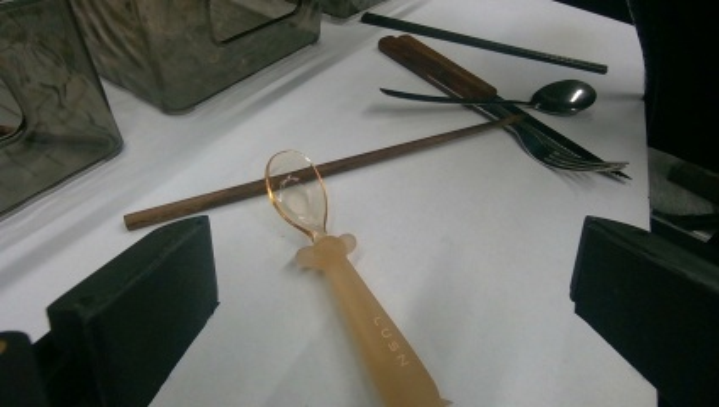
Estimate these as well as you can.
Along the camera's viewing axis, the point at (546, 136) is 247 mm out.
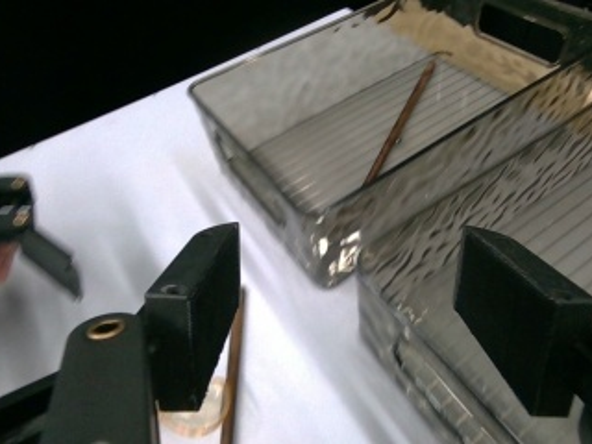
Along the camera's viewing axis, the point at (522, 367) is 75 mm out.
